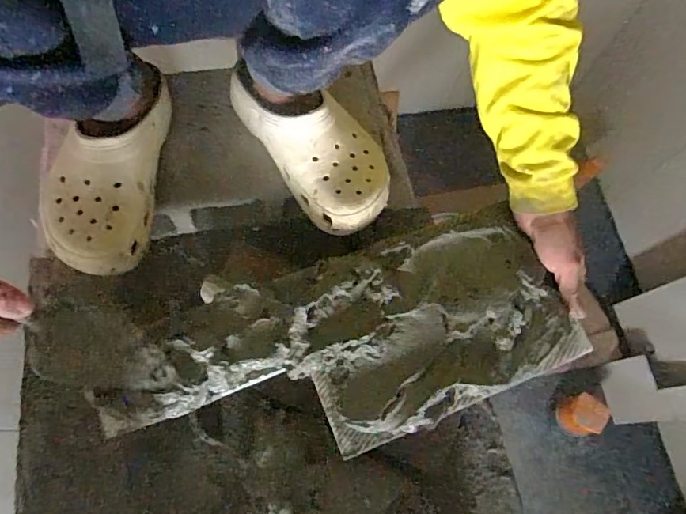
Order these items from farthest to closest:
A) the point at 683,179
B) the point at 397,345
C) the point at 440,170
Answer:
the point at 683,179 > the point at 440,170 > the point at 397,345

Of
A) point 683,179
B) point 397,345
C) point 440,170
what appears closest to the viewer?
point 397,345

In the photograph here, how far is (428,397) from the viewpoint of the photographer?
46.1 cm

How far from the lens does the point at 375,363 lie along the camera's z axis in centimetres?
47.5

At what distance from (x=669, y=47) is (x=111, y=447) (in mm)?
1761

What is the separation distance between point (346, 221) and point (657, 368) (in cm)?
146.8

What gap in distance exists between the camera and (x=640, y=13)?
150.8 centimetres

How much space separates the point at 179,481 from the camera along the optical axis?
19.79 inches

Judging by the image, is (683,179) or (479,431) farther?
(683,179)

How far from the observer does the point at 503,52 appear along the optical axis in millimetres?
441

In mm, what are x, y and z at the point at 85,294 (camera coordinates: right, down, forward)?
(-313, 46, 562)

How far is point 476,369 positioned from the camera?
0.476 meters

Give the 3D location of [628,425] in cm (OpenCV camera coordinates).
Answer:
(91.2, 53.9, 158.4)

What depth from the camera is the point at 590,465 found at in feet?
5.194

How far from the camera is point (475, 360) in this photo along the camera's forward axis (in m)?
0.479

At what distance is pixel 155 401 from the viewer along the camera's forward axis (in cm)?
42.5

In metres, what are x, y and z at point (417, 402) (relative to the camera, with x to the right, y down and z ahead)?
(0.070, 0.139, 0.461)

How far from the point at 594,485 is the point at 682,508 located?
0.229m

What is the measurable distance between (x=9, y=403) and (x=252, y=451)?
35.0 cm

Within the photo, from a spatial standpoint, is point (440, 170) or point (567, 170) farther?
point (440, 170)

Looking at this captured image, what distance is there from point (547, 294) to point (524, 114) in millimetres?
188

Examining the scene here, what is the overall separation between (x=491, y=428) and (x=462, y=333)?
13.9 centimetres

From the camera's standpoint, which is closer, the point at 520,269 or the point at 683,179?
the point at 520,269
